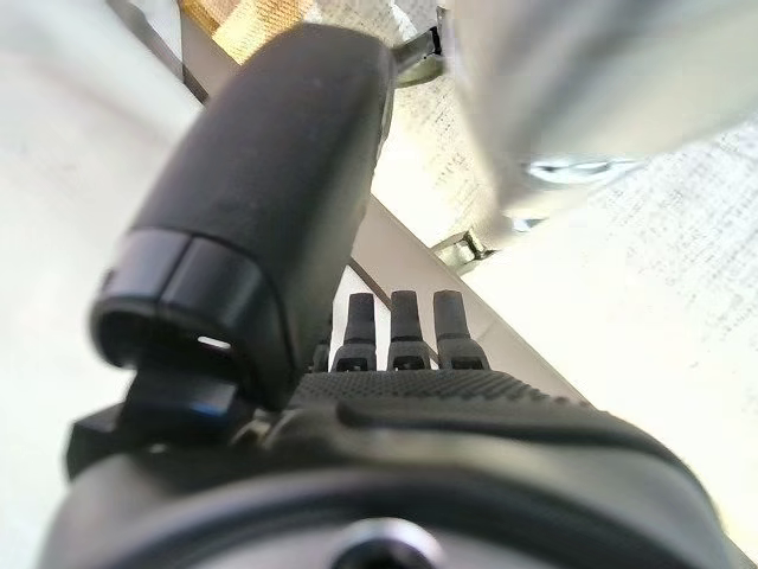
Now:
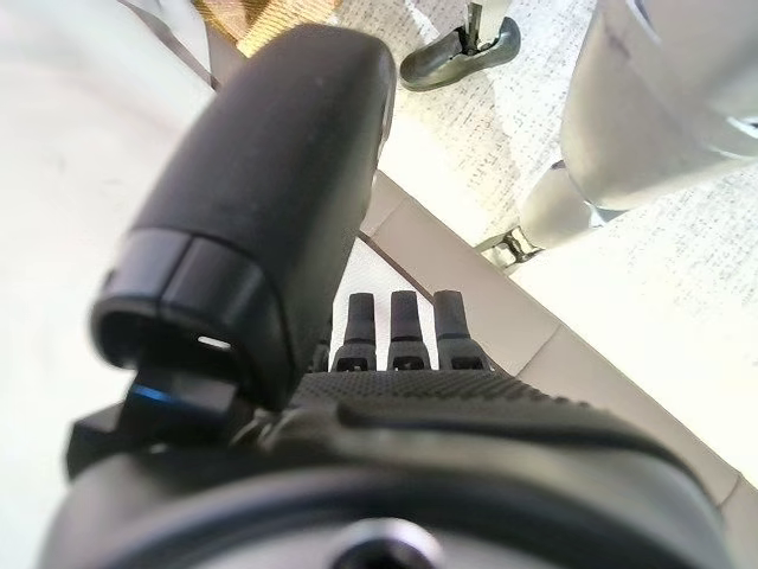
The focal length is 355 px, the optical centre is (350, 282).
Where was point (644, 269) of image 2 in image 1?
[595, 272]
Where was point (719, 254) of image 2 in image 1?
[665, 261]
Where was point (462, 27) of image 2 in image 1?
[436, 28]
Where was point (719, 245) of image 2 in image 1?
[666, 253]
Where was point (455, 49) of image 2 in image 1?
[429, 48]
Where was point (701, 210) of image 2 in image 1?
[652, 218]
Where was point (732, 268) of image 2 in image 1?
[677, 275]
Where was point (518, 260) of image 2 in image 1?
[476, 257]
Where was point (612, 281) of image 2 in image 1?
[565, 282]
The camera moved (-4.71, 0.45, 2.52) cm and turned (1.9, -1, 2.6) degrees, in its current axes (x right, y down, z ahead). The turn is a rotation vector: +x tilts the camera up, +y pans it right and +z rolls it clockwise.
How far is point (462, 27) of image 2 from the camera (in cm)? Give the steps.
In image 1: (436, 28)
Lens distortion: small
Without the rotation = (436, 28) rotated by (-1.9, 1, -2.6) degrees = (429, 41)
Shift in x = 429 − 462 = -33 px
Pixels from centre = 429 − 350 = 79 px
Depth = (focal length × move right − pixels from centre × move ahead) / shift = (355 × (-4.71) − 79 × 2.52) / (-33) = (-1672.05 − 199.08) / (-33) = -1871.13 / (-33) = 56.7 cm
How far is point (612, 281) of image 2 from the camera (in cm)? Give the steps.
In image 1: (565, 282)
Lens distortion: small
Without the rotation = (565, 282) rotated by (-1.9, 1, -2.6) degrees = (574, 284)
Shift in x = 574 − 612 = -38 px
Pixels from centre = 574 − 350 = 224 px
Depth = (focal length × move right − pixels from centre × move ahead) / shift = (355 × (-4.71) − 224 × 2.52) / (-38) = (-1672.05 − 564.48) / (-38) = -2236.53 / (-38) = 58.9 cm
